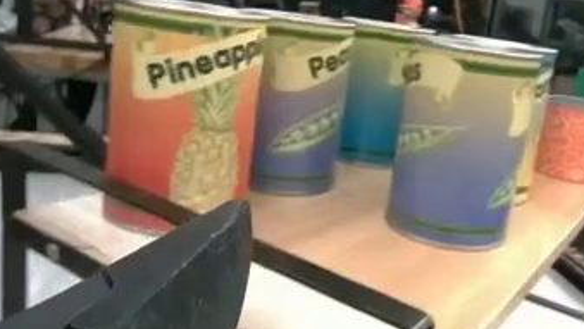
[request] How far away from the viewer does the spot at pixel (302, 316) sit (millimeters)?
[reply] 183 mm
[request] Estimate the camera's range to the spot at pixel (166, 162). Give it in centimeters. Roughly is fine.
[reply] 25 cm
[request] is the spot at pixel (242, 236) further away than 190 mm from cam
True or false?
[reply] False
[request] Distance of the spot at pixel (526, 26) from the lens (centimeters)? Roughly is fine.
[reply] 345 cm
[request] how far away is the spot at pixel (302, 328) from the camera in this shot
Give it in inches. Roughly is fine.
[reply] 7 in
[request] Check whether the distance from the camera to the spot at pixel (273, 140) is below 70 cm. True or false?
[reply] True
